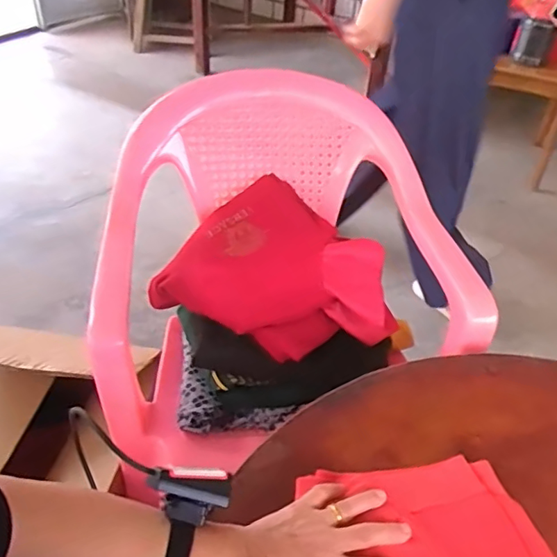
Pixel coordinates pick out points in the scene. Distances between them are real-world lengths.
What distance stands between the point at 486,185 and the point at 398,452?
1.49 m

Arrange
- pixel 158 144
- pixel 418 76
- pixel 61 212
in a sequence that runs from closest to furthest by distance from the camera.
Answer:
pixel 158 144
pixel 418 76
pixel 61 212

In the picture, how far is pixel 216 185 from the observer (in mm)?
903

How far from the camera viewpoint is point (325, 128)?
896 millimetres

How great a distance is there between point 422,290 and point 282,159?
0.69 meters

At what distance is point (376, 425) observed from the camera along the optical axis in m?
0.60

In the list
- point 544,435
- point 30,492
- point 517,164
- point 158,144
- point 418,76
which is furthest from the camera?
point 517,164

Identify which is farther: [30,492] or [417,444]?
[417,444]

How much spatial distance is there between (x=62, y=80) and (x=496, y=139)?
1662 millimetres

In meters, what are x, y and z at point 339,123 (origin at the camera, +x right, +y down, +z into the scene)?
(0.101, -0.254, 0.896)

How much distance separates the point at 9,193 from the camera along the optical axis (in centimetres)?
171.0

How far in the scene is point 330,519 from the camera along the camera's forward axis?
0.50m

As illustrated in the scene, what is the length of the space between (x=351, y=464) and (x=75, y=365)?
45.0cm

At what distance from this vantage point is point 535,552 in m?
0.52

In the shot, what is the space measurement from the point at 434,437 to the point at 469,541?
4.45 inches

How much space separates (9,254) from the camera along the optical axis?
147.5cm

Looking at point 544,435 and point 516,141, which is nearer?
point 544,435

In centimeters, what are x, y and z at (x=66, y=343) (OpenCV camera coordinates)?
(-34.1, 10.4, 87.6)

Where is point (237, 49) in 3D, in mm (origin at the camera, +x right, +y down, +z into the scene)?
(-184, -1038, 2475)

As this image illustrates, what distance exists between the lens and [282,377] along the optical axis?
79.0cm

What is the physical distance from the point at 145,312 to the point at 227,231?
24.39 inches

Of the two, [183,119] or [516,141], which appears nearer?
[183,119]

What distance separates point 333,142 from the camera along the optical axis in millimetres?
904
